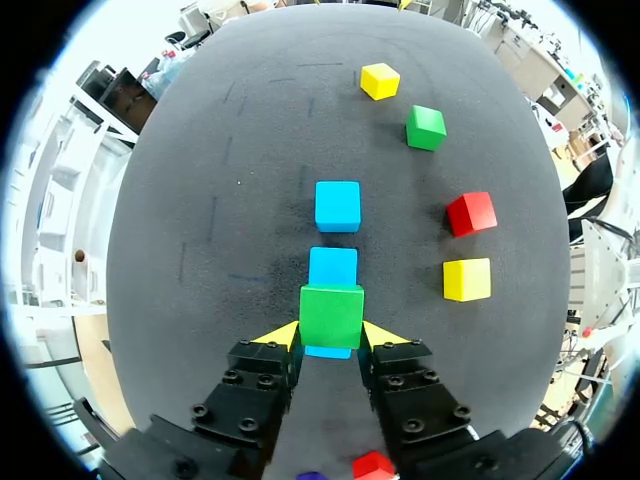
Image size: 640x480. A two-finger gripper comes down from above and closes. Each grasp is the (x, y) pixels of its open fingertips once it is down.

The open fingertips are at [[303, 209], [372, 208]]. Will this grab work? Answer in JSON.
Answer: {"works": true}

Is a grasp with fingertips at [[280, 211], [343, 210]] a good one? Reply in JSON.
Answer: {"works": false, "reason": "finger_hits_object"}

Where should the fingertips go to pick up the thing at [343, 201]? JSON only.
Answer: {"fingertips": [[305, 213], [370, 213]]}

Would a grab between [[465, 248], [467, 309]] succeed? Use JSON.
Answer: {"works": true}

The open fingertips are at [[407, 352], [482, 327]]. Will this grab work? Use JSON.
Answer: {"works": false, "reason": "misses"}

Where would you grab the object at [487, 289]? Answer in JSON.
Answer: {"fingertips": [[463, 249], [464, 308]]}

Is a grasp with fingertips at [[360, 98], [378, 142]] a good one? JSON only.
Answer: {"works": false, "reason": "misses"}

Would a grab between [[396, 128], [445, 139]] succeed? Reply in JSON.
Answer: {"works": true}

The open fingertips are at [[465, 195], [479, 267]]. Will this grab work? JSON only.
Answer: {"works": false, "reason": "blocked"}

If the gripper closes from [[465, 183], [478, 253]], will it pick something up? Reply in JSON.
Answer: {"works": true}

